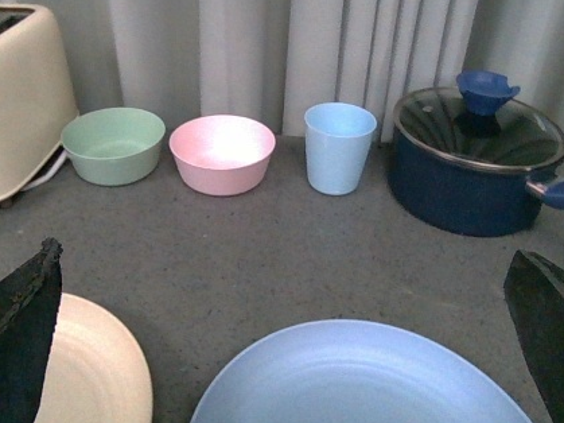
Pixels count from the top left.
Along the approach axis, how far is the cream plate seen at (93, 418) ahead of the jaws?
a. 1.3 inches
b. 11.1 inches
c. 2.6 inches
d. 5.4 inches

d.

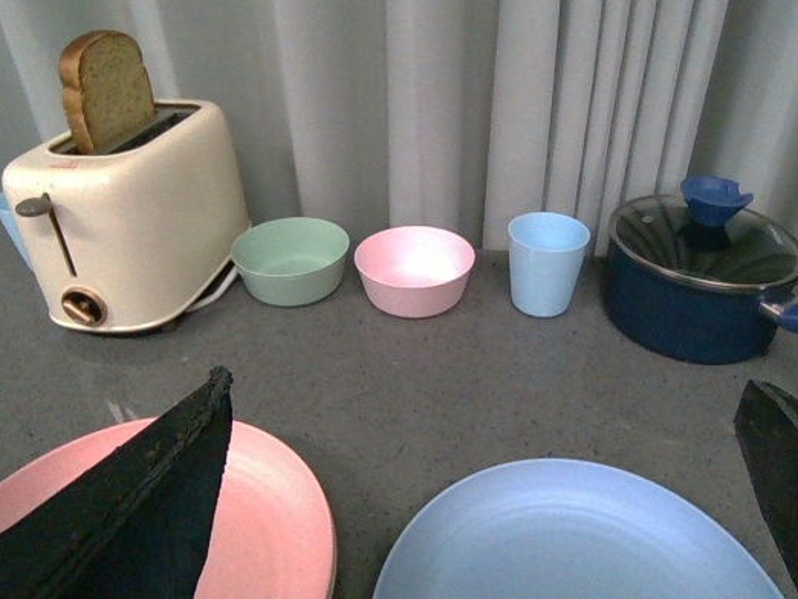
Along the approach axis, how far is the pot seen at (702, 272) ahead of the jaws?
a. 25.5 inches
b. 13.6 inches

b.

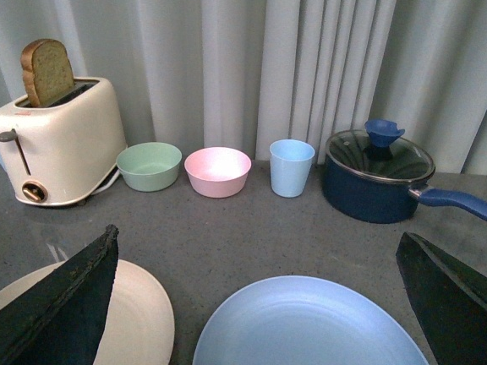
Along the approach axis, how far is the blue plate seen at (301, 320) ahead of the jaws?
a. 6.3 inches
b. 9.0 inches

a.

